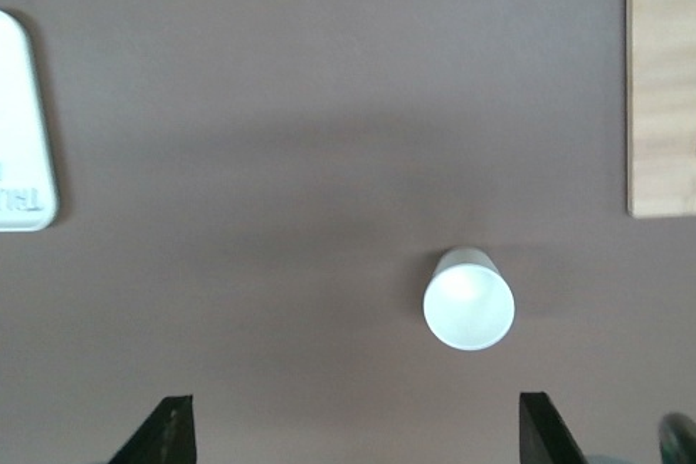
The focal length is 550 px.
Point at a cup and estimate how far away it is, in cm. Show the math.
Position in the image: (467, 305)
Endpoints: (428, 325), (500, 277)
Span in the image = sqrt((500 - 428)^2 + (325 - 277)^2) = 87 px
Physical span ≈ 7.5 cm
Distance from the camera = focal length * physical span / span in the image = 550 * 7.5 / 87 = 47.4 cm
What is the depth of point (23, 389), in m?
0.623
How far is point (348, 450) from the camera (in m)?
0.597
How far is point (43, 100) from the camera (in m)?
0.542
